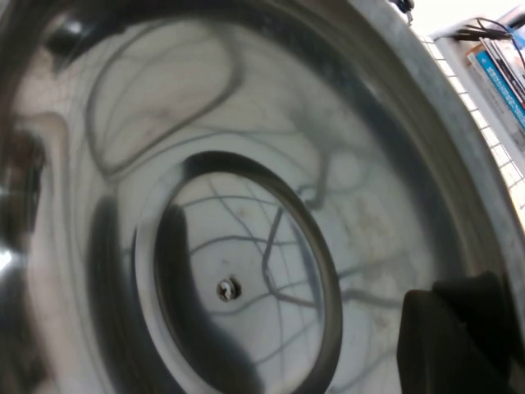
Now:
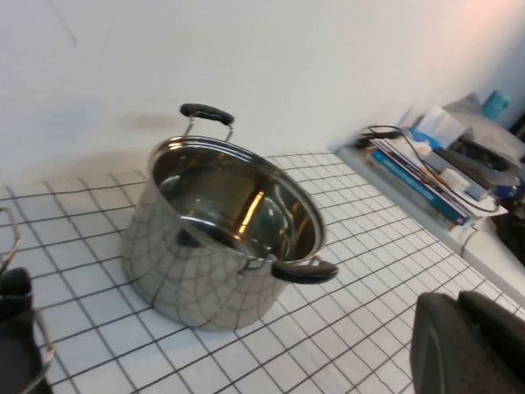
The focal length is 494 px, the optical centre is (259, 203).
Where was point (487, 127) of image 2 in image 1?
out of view
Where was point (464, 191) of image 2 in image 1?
out of view
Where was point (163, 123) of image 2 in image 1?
out of view
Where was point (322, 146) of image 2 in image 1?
[431, 35]
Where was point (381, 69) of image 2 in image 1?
out of view
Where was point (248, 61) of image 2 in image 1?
out of view
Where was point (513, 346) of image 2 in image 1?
on the gripper
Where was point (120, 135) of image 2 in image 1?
out of view
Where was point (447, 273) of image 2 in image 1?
out of view
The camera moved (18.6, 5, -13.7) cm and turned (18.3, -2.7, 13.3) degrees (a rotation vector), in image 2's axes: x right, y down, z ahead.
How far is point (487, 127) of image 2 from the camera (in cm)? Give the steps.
Match in image 1: out of view, so can't triangulate
Depth by eye ≈ 160.9 cm
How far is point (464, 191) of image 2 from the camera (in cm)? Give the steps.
Match in image 1: out of view, so can't triangulate
Depth by eye ≈ 121.7 cm
